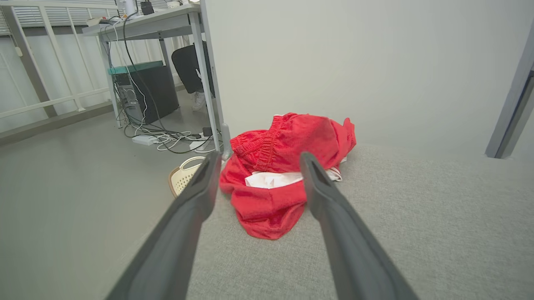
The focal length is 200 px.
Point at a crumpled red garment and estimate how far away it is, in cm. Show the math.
Position in the image: (288, 137)
Edge pixels: (234, 209), (328, 118)
Size in pixels = sqrt((328 - 234)^2 + (209 - 118)^2) = 131 px
Real size ≈ 17.6 cm
Distance = focal length * real size / size in pixels = 200 * 17.6 / 131 = 26.9 cm
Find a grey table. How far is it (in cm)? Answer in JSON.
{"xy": [417, 216], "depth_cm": 24.9}
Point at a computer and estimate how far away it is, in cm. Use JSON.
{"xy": [150, 90], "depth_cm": 175.0}
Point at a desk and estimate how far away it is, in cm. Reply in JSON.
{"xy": [142, 23], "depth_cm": 106.7}
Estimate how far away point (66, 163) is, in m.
1.350
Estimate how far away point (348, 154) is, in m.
0.407
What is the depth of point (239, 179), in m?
0.323
